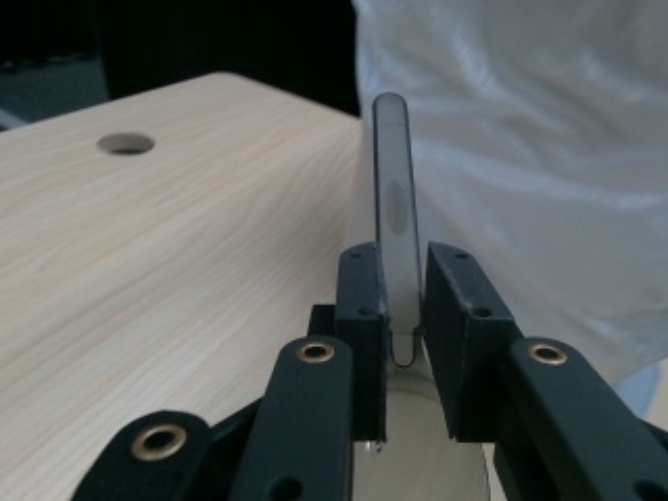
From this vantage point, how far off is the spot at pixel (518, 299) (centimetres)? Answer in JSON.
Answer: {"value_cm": 18.4}
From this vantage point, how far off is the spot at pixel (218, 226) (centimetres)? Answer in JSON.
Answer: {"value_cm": 36.9}
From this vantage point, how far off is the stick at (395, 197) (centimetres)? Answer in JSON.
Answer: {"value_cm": 11.3}
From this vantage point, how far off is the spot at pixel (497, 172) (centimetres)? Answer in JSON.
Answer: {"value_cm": 17.3}
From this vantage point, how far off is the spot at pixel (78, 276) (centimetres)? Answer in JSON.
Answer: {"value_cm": 30.3}
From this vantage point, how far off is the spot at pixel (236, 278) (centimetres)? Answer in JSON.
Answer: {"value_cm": 32.5}
